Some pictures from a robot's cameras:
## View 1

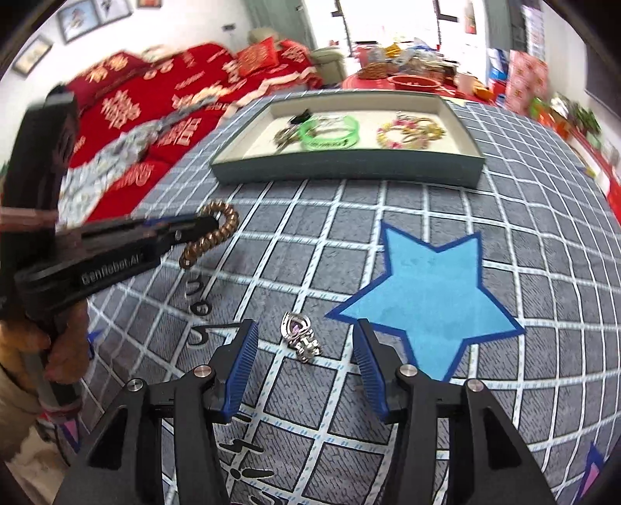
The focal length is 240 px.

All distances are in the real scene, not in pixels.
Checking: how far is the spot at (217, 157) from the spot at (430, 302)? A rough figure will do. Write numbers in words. two hundred sixty-six millimetres
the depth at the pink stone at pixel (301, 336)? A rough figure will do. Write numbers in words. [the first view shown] one hundred forty-one millimetres
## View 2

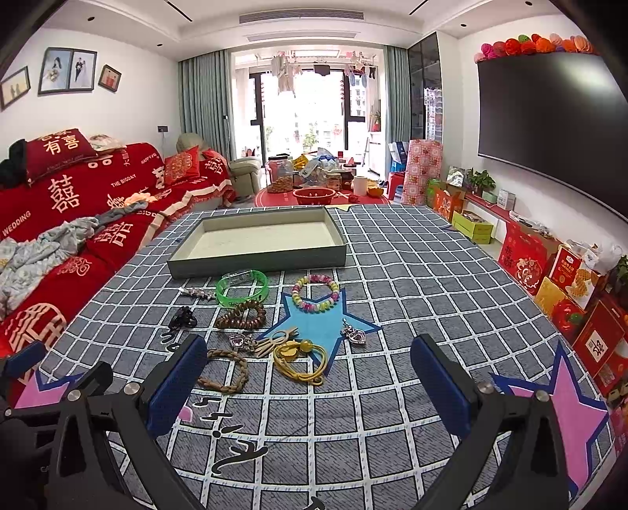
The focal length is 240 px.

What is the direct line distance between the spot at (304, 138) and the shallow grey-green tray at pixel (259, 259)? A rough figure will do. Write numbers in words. four thousand six hundred fifty-five millimetres
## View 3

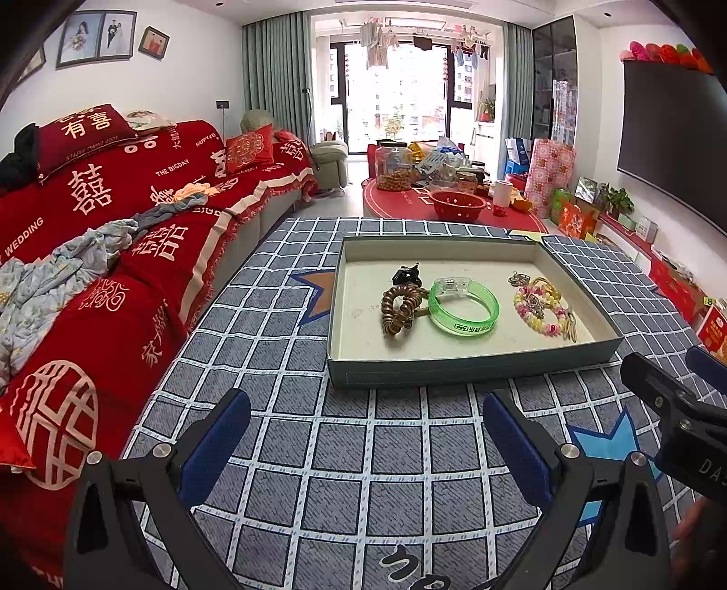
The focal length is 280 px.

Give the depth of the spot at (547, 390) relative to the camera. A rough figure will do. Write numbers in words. one hundred ninety-nine millimetres
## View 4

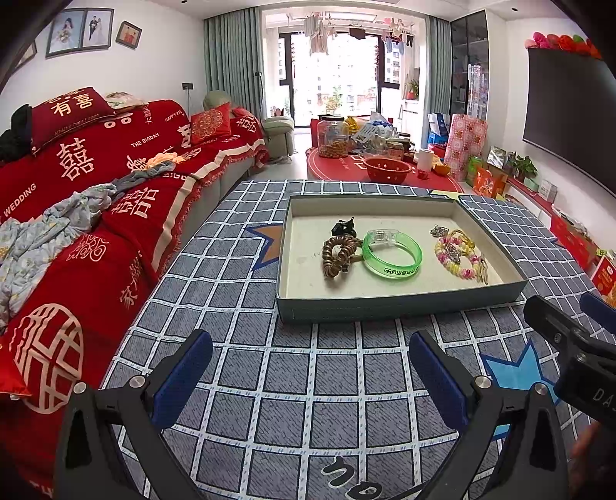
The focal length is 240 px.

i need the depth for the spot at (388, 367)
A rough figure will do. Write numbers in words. one hundred seventy-five millimetres
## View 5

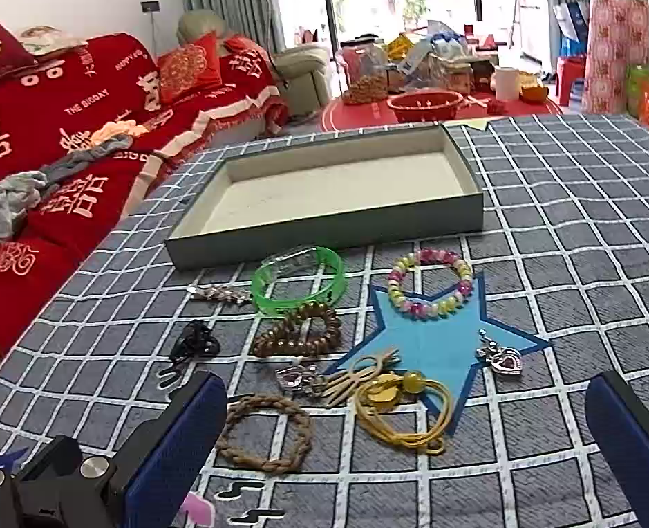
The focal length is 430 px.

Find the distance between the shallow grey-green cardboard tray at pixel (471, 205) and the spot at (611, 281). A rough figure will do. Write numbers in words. one hundred thirty millimetres
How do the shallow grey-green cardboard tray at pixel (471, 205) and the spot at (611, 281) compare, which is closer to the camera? the spot at (611, 281)
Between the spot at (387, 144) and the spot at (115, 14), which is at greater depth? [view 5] the spot at (115, 14)
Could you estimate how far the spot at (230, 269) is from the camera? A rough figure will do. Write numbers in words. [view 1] one hundred eighty-seven millimetres
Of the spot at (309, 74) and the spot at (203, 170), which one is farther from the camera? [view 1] the spot at (309, 74)
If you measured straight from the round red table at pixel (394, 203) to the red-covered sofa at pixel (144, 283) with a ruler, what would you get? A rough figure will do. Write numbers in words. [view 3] eight hundred seventy-seven millimetres
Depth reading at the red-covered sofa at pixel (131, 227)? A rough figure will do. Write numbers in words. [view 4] six hundred sixty-three millimetres
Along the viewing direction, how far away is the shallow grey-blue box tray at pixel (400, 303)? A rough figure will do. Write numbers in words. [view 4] one hundred ninety-seven millimetres
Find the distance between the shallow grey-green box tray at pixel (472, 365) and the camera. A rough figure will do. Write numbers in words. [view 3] one hundred ninety-five millimetres
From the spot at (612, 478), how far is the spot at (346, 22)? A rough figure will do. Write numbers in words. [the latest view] four thousand nine hundred sixty-one millimetres
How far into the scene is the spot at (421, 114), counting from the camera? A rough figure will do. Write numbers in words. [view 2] two thousand four hundred eighty-two millimetres
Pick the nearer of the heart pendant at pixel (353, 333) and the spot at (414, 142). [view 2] the heart pendant at pixel (353, 333)
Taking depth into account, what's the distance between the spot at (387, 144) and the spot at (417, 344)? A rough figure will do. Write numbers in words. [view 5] three hundred twenty-six millimetres
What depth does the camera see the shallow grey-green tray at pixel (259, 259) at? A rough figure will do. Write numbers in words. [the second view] three hundred fifty-six millimetres
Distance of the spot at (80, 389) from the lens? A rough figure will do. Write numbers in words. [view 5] two hundred eighty-seven millimetres
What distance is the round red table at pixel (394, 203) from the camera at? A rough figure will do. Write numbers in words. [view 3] nine hundred sixty-four millimetres
